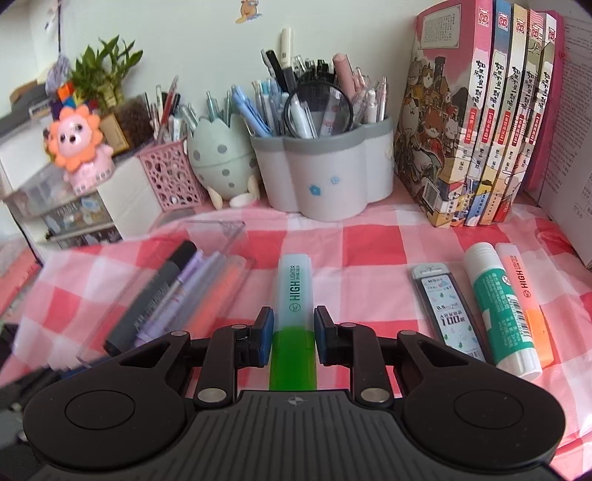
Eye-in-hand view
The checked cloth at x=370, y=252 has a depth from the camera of 236 mm.
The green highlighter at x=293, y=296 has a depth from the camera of 143 mm.
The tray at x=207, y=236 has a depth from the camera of 253 mm.
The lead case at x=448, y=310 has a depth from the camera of 168 mm.
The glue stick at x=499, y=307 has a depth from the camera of 138 mm.
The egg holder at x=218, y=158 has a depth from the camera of 287 mm.
